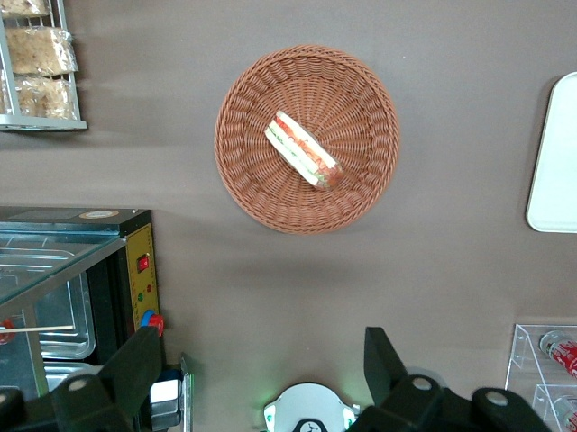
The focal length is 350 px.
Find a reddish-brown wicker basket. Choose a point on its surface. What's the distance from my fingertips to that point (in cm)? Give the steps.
Where the fingertips would meet: pixel (264, 332), depth ≈ 16.3 cm
Reddish-brown wicker basket: pixel (321, 85), depth ≈ 57.0 cm
Forward = object depth - fingertip depth = 57.0 - 16.3 = 40.7 cm
Right of the fingertips ≈ 6.2 cm
Down from the fingertips ≈ -27.3 cm
Total distance = sqrt(forward^2 + right^2 + down^2) = sqrt(40.7^2 + 6.2^2 + (-27.3)^2) = 49.4 cm
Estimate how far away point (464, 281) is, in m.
0.655
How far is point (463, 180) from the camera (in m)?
0.611
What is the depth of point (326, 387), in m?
0.709
